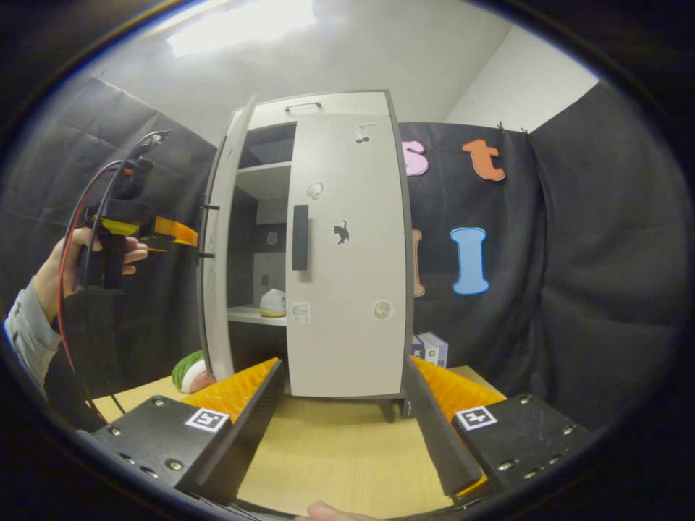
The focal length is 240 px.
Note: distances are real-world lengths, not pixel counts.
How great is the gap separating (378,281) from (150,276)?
2.915 feet

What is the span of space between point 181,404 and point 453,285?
97.1 centimetres

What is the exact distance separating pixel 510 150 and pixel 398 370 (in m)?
1.223

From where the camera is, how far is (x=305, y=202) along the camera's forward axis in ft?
1.642

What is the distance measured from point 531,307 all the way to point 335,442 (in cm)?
101.3

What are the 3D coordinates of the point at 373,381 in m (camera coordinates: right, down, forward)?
(0.058, 0.301, 0.445)

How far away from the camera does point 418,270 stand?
92.2 cm

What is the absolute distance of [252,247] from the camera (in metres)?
0.816

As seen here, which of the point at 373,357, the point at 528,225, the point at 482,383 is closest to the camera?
the point at 373,357

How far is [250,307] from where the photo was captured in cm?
70.6

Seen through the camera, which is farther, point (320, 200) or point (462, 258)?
point (462, 258)

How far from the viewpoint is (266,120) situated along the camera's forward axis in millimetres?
563

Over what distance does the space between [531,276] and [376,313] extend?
33.63 inches

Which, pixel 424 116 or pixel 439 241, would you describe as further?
pixel 424 116

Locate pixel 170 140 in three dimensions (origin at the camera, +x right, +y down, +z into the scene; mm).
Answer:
(-840, -666, 721)

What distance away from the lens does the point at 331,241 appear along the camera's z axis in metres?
0.486

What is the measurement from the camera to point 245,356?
661mm

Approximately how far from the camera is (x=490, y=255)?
0.856 meters

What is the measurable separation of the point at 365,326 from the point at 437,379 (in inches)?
14.12

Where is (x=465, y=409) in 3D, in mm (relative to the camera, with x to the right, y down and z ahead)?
(55, 77, 76)

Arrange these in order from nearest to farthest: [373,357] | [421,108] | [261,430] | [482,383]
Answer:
[261,430]
[373,357]
[482,383]
[421,108]

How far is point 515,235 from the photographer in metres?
0.832

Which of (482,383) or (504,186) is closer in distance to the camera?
(482,383)
